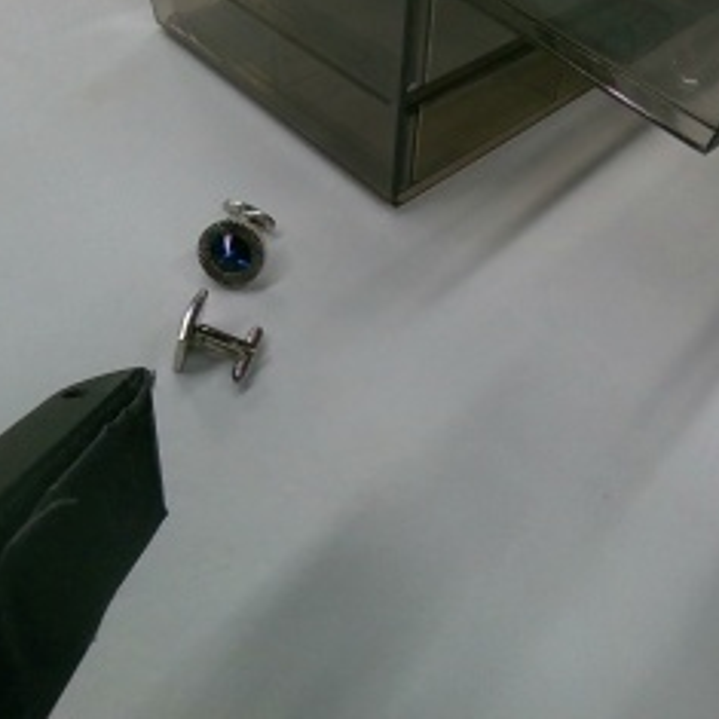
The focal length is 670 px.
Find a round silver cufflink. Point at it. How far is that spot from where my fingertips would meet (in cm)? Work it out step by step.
Where the fingertips would meet: at (445, 396), depth ~ 11.4 cm
Round silver cufflink: at (234, 252), depth ~ 17.9 cm
Forward = object depth - fingertip depth = 17.9 - 11.4 = 6.5 cm
Right of the fingertips ~ -5.1 cm
Down from the fingertips ~ -3.4 cm
Total distance = sqrt(forward**2 + right**2 + down**2) = sqrt(6.5**2 + (-5.1)**2 + (-3.4)**2) = 8.9 cm
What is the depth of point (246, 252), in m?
0.179
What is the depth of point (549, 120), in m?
0.235
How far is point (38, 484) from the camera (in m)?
0.068
